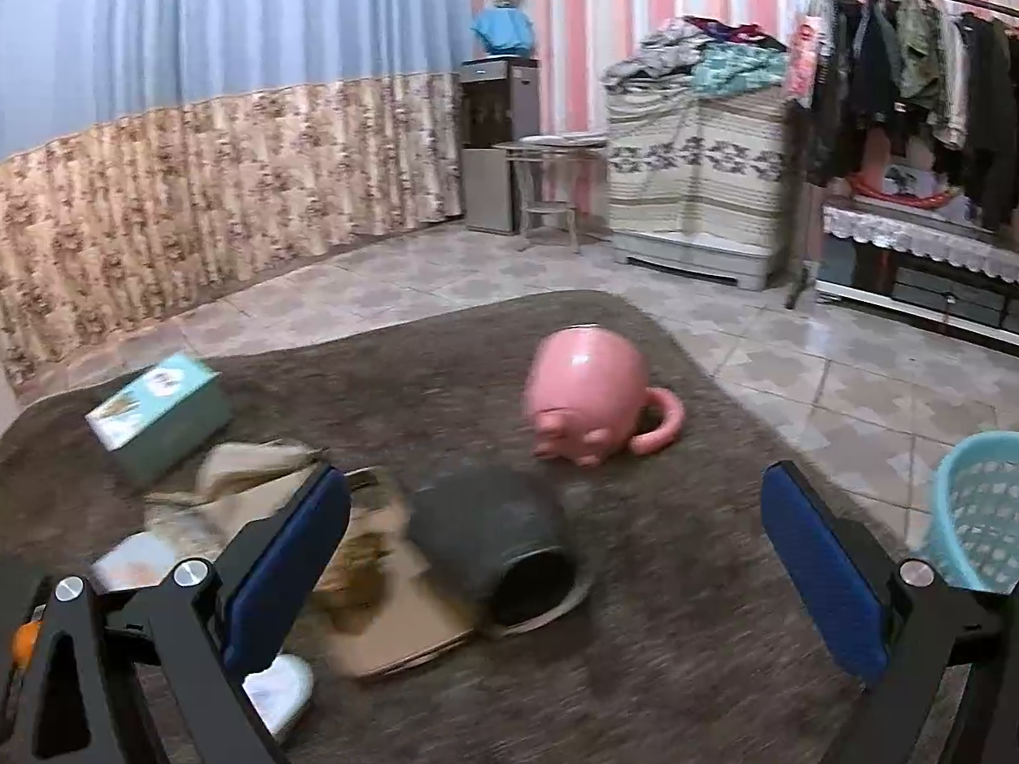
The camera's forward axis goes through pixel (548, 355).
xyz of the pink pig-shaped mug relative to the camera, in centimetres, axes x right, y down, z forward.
(2.6, 4.3, 30.9)
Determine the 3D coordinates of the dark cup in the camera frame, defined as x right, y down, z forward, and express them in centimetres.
(-2.4, 9.1, 19.8)
